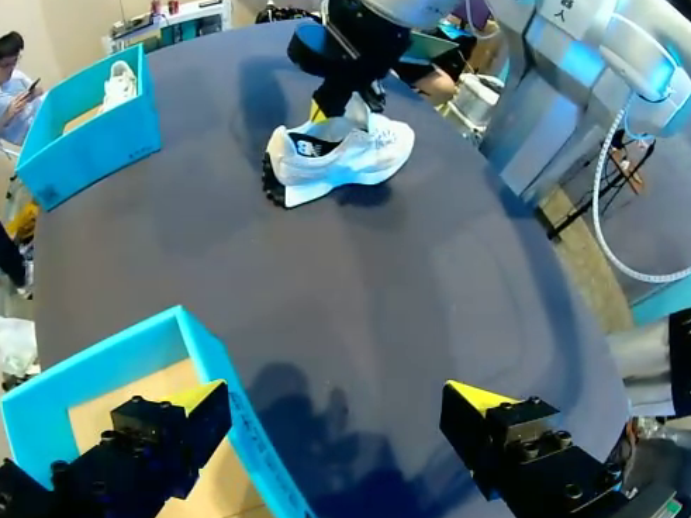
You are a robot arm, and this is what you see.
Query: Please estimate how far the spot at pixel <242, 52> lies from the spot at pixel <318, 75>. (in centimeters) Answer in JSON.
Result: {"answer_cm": 70.8}
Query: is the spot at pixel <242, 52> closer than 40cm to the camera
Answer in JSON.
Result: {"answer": false}
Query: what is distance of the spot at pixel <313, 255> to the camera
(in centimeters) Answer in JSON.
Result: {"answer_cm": 43.0}
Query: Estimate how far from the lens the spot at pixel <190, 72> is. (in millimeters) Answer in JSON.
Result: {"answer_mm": 635}
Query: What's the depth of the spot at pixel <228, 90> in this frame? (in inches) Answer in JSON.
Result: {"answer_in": 23.6}
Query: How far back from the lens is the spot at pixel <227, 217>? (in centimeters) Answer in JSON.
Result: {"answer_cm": 43.7}
